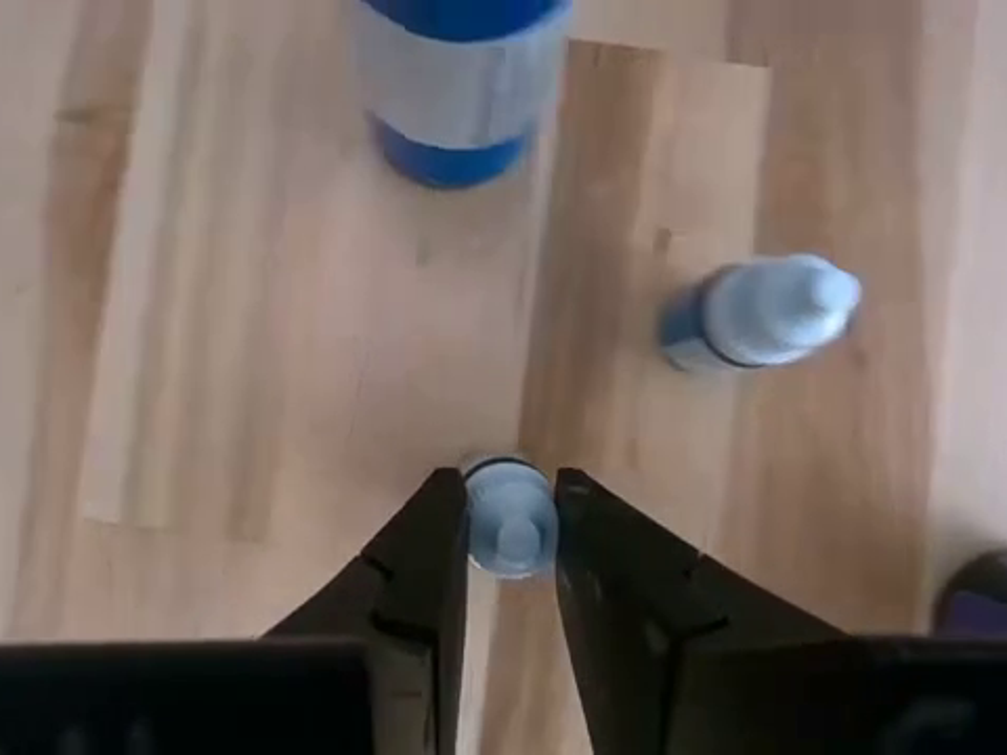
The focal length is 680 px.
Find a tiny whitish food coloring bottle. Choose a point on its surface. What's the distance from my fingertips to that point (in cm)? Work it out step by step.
Where the fingertips would meet: at (514, 493), depth ≈ 10.9 cm
Tiny whitish food coloring bottle: at (766, 311), depth ≈ 10.2 cm
Ahead = object depth − fingertip depth = 10.2 − 10.9 = -0.7 cm
Right of the fingertips ≈ 3.7 cm
Down from the fingertips ≈ -2.9 cm
Distance = √(ahead² + right² + down²) = √((-0.7)² + 3.7² + (-2.9)²) = 4.8 cm
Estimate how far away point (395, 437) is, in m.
0.139
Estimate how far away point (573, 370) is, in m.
0.140
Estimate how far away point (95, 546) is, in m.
0.137
